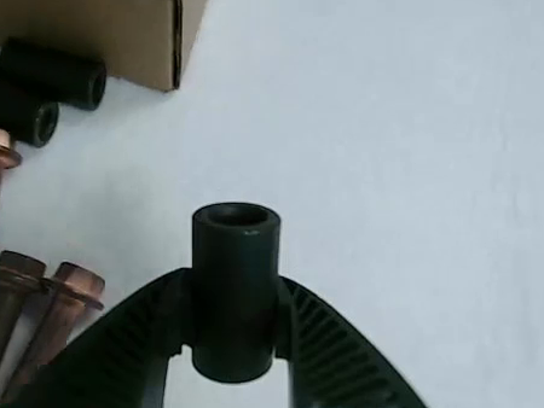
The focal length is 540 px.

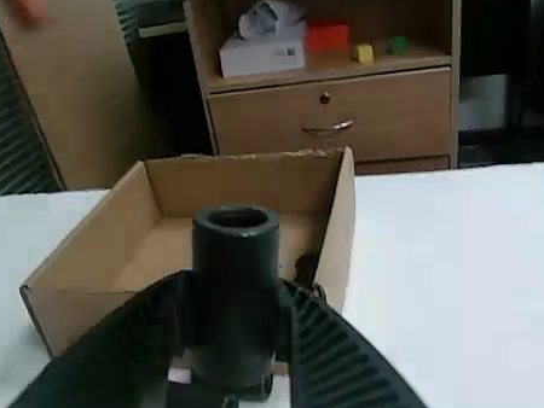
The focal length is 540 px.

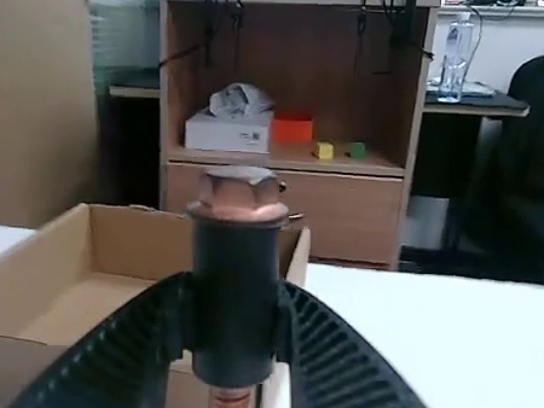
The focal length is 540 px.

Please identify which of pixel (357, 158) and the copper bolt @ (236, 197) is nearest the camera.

The copper bolt @ (236, 197)

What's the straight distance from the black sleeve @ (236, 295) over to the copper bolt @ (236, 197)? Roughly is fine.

~2 cm

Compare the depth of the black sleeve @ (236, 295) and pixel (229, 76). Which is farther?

Pixel (229, 76)

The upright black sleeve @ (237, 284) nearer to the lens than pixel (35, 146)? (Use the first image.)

Yes

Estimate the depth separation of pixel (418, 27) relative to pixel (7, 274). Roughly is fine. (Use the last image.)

~103 cm

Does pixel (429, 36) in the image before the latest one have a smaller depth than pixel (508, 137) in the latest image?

Yes

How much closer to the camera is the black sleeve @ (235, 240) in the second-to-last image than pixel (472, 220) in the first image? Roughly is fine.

9 cm

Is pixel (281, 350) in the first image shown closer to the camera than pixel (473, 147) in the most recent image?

Yes

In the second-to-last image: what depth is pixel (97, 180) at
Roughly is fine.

~149 cm

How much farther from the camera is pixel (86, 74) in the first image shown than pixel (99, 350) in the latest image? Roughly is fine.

9 cm

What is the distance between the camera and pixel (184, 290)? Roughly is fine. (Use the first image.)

~13 cm

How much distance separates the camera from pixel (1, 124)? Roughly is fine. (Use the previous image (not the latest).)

~123 cm

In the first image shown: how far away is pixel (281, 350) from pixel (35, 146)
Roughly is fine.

~12 cm

